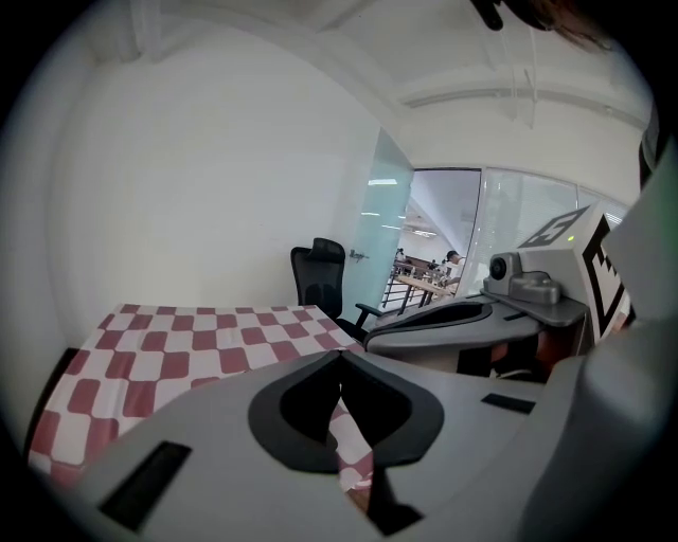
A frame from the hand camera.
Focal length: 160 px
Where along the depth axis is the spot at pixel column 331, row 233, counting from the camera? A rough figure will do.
5 feet

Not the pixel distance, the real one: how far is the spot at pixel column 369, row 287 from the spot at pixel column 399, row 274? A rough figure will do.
4 feet

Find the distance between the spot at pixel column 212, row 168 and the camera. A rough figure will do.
2 feet

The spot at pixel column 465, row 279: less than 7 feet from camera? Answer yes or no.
yes

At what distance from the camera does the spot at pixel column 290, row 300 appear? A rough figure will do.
4 feet

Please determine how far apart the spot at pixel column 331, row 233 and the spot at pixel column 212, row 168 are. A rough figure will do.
3 feet

